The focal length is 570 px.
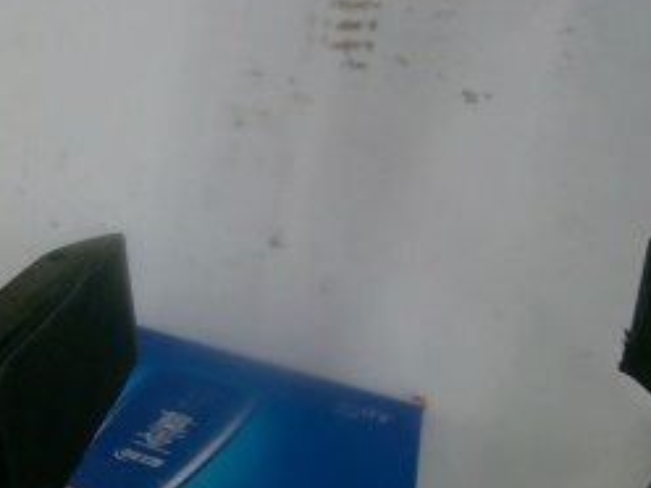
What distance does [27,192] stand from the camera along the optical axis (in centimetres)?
38.5

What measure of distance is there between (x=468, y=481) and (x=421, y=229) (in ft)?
0.547

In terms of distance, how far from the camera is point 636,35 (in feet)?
0.976

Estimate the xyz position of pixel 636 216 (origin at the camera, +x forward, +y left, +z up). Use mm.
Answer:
(315, -173, 15)

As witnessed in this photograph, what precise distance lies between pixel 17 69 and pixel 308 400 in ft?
0.926

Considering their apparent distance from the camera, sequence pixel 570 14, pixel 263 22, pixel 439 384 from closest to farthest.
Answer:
pixel 570 14
pixel 263 22
pixel 439 384

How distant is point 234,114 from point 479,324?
19.5 cm

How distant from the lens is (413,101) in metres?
0.325

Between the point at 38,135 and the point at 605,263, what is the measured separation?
36.3 centimetres

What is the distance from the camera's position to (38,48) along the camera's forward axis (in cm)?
36.3

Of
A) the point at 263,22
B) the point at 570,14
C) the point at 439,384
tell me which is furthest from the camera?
the point at 439,384

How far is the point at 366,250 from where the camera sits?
1.140 ft

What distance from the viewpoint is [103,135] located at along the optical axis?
14.40 inches

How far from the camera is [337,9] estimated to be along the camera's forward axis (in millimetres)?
323

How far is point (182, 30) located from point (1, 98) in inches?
5.36

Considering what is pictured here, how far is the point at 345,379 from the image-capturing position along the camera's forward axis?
367 millimetres

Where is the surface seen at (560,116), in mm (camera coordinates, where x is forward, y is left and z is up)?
(312, -129, 70)

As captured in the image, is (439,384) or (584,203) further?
(439,384)

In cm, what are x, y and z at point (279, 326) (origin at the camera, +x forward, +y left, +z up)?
(36.8, 3.0, -5.3)

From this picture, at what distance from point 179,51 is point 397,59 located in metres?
0.132

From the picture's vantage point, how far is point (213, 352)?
373mm

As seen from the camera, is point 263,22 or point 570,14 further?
point 263,22

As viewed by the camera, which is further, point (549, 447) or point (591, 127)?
point (549, 447)
